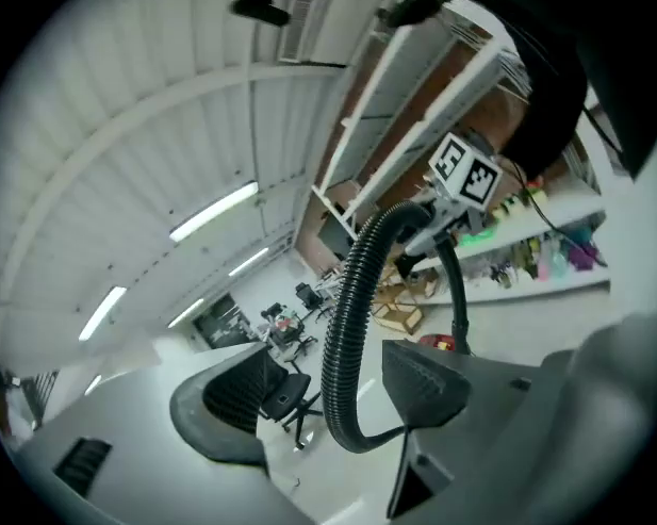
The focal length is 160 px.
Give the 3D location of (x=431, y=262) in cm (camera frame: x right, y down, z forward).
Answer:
(87.9, -0.2, 124.4)

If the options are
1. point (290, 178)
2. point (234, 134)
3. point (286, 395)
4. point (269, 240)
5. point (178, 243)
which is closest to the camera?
point (286, 395)

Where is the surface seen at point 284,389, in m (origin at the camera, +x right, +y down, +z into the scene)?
(-0.428, 1.242, 1.315)

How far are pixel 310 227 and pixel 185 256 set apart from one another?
3.009m

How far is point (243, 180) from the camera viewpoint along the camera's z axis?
2160 mm

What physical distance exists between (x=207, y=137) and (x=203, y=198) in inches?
35.73

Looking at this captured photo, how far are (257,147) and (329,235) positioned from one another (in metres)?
1.800

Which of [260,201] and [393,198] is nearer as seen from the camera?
[393,198]

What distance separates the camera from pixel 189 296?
3.636 metres

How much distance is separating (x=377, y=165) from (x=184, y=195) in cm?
245.0

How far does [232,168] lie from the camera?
6.022ft

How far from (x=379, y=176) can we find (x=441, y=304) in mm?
1467

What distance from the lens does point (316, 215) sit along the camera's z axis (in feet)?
12.317

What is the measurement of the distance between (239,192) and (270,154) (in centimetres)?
84.4

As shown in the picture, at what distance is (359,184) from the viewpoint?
2137mm

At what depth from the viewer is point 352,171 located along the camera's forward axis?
76.14 inches

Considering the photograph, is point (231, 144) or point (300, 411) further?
point (231, 144)

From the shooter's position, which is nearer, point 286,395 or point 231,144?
point 286,395

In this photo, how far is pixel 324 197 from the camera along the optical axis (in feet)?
6.185

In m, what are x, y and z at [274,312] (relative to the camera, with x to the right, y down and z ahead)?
(-1.216, 1.122, 3.438)

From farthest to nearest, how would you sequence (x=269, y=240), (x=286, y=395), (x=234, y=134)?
(x=269, y=240), (x=234, y=134), (x=286, y=395)

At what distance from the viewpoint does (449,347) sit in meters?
0.636

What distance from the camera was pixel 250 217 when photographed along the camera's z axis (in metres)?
3.224
